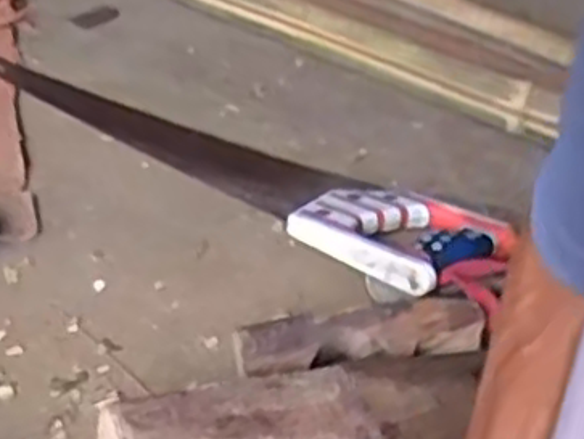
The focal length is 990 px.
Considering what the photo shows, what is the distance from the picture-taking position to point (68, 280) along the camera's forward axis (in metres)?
0.712

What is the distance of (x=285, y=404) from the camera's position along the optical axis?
0.558m

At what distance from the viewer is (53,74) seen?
93.0cm

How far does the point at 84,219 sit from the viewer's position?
2.492 feet

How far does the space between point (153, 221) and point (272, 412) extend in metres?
0.258

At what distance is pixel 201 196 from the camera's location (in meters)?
0.790

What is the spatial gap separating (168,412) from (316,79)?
0.488 meters

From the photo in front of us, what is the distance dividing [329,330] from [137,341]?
0.138 meters

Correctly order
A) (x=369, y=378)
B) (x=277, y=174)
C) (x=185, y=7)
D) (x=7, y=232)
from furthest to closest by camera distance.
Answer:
(x=185, y=7) → (x=277, y=174) → (x=7, y=232) → (x=369, y=378)

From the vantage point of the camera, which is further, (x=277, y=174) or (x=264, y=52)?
(x=264, y=52)

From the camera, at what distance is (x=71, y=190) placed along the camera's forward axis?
785 mm

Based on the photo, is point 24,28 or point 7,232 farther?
point 24,28

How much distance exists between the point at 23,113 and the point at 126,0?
23.9 cm

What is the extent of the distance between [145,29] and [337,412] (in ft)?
1.845

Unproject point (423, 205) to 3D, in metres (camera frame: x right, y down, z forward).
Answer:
(0.104, -0.012, 0.785)

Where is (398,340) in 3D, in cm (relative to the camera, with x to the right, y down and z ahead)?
(6.7, 7.7, 63.7)

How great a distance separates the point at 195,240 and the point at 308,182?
0.372ft

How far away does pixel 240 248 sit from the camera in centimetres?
75.3

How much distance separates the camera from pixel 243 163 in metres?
0.826

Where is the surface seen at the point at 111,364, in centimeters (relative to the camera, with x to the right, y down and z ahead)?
(-11.9, 9.5, 65.2)

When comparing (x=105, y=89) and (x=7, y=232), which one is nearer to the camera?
(x=7, y=232)

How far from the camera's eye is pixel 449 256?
0.725 metres

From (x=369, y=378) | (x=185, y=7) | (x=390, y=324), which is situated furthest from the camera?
(x=185, y=7)
